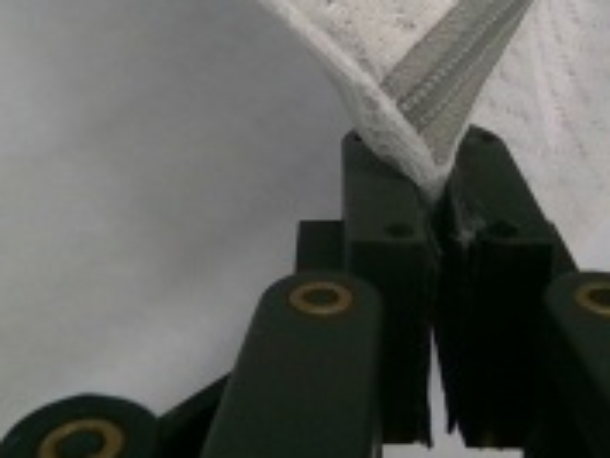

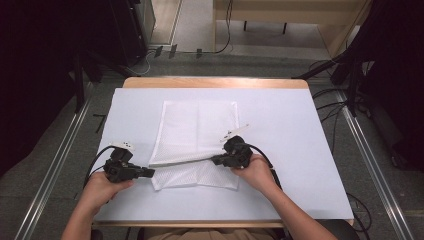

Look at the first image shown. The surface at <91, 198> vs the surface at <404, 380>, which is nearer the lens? surface at <404, 380>
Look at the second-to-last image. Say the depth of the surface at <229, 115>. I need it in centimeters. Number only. 12.7
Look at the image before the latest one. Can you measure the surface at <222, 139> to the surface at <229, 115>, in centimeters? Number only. 0.5
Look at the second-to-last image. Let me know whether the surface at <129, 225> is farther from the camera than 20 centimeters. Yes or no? no
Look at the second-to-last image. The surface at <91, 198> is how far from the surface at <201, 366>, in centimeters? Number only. 3.1
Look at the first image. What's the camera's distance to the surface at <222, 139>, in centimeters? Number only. 12.6
